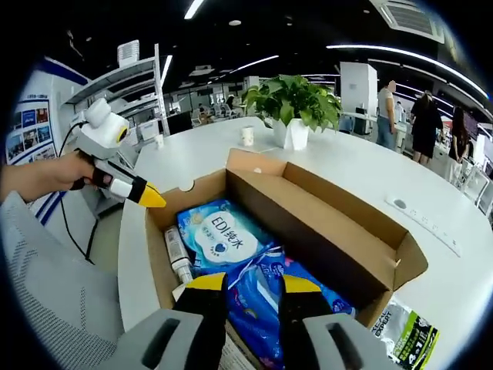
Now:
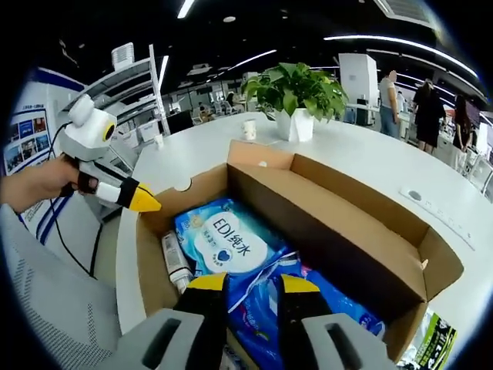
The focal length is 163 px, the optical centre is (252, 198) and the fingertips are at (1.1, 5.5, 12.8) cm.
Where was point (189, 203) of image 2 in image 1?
[191, 202]
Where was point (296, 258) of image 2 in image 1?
[281, 251]
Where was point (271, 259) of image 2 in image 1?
[260, 251]
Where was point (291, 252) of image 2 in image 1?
[277, 246]
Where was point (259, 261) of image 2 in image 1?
[251, 253]
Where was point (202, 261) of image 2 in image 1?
[201, 252]
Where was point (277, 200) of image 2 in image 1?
[269, 204]
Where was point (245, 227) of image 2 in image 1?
[239, 224]
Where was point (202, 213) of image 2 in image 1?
[202, 212]
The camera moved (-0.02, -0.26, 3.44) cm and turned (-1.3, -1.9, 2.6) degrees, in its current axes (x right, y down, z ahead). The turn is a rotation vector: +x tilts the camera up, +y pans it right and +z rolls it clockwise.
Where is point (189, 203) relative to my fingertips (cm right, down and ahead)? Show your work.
Same point in image 1: (191, 202)
Lens distortion: small
Without the rotation = (191, 202) rotated by (1.3, 1.9, -2.6) degrees = (197, 201)
Parallax in x = 197 − 189 = 8 px, too small to triangulate
Depth by eye ≈ 23.5 cm
Right of the camera ≈ -9.5 cm
Down from the camera ≈ 0.8 cm
From the fingertips = (right, down, depth) − fingertips = (-9.5, 0.8, 23.5) − (1.1, 5.5, 12.8) = (-10.6, -4.7, 10.7) cm
Would the fingertips close on that exact spot? no
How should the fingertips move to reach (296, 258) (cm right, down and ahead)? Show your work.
Same point in image 1: (281, 251)
Lens distortion: too large to triangulate
Depth by eye ≈ 14.9 cm
Right of the camera ≈ 4.3 cm
Down from the camera ≈ 5.9 cm
From the fingertips = (right, down, depth) − fingertips = (4.3, 5.9, 14.9) − (1.1, 5.5, 12.8) = (3.2, 0.4, 2.1) cm
Would the fingertips close on that exact spot? no
